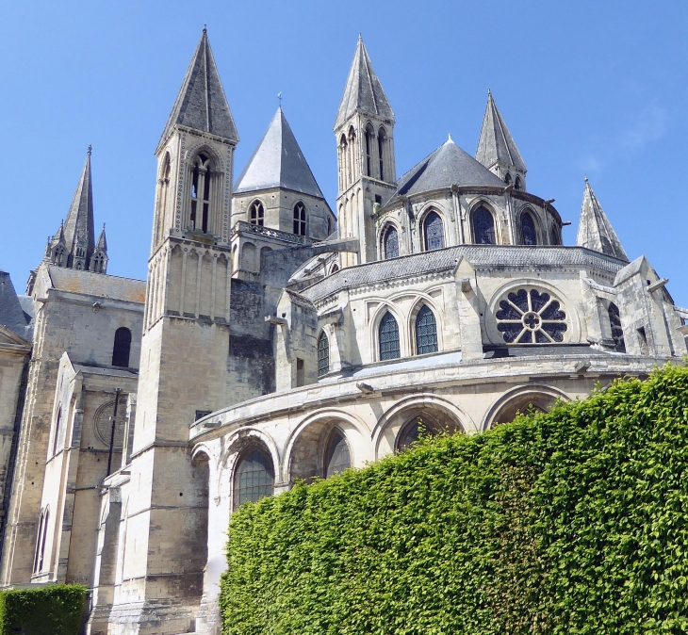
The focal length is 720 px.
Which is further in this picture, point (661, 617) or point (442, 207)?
point (442, 207)

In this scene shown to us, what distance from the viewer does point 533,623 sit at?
989 centimetres

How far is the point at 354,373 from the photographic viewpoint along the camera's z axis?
78.8 feet

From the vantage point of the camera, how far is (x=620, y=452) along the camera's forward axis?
955 cm

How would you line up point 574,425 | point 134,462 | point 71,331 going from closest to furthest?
point 574,425
point 134,462
point 71,331

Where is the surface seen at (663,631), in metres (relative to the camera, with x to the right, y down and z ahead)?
(3.71, 3.64, 8.28)

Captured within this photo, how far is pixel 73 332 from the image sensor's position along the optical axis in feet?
118

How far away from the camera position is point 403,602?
11.6 metres

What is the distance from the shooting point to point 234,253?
38000 millimetres

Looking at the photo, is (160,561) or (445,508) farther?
(160,561)

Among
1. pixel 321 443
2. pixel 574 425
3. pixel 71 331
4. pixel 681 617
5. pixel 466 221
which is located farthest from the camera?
pixel 71 331

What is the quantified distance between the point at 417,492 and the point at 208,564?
411 inches

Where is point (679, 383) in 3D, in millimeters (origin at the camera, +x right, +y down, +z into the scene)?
(4328, 856, 9211)

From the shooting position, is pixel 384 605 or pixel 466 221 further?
pixel 466 221

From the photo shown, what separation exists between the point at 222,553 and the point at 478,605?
10606mm

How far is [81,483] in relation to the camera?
2978 centimetres

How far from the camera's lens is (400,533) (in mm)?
12062

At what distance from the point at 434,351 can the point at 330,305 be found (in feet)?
15.7

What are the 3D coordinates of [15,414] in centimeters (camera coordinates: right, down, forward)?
(-1628, 479, 3544)

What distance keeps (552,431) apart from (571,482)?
33.5 inches

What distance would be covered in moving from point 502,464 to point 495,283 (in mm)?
14209

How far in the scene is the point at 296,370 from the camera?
2414cm

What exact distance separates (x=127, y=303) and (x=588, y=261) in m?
23.6
